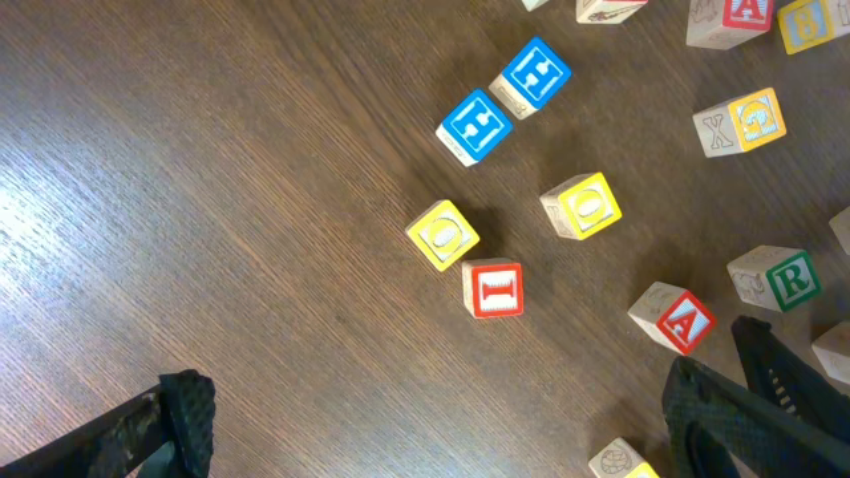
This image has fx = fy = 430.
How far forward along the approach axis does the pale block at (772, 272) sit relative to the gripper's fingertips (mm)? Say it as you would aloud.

one hundred fifty-nine millimetres

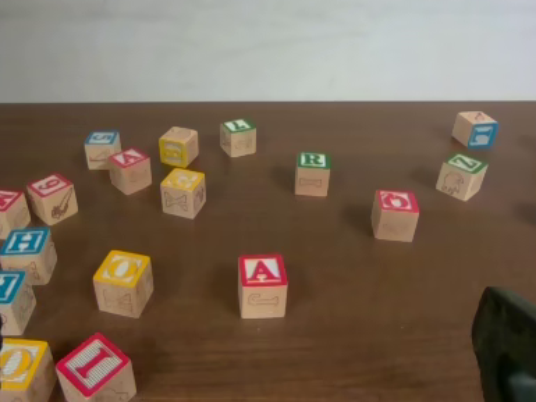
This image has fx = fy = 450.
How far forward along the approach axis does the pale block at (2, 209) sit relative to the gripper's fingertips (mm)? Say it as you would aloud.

two hundred thirty-nine millimetres

